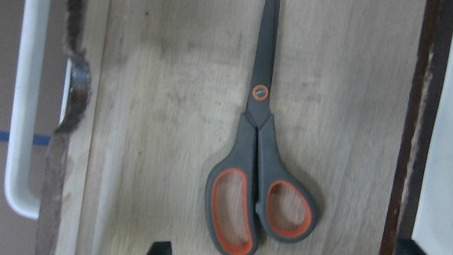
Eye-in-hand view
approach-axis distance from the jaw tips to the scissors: 10 centimeters
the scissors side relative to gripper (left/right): Left
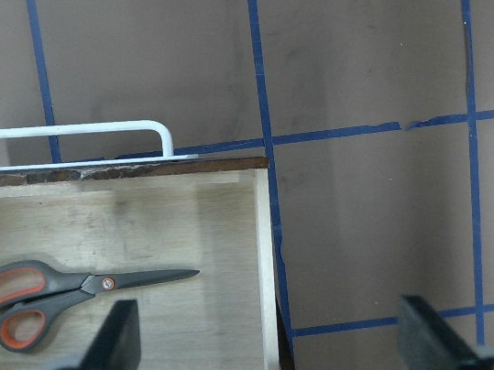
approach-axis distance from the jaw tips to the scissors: 21 centimeters
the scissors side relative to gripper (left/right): Left
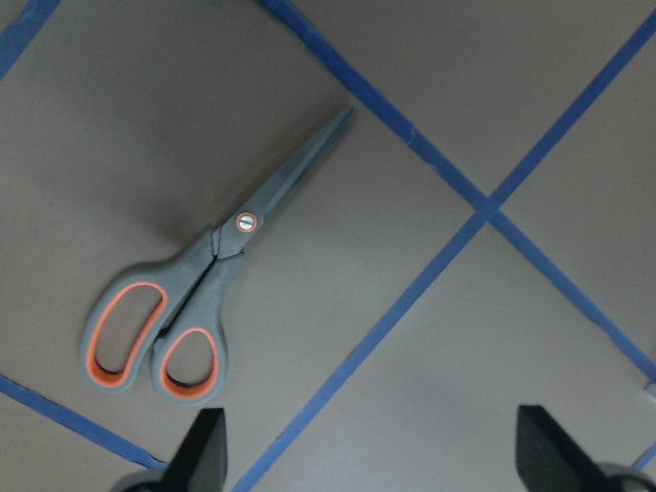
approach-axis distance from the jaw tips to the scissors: 9 centimeters
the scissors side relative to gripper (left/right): Left
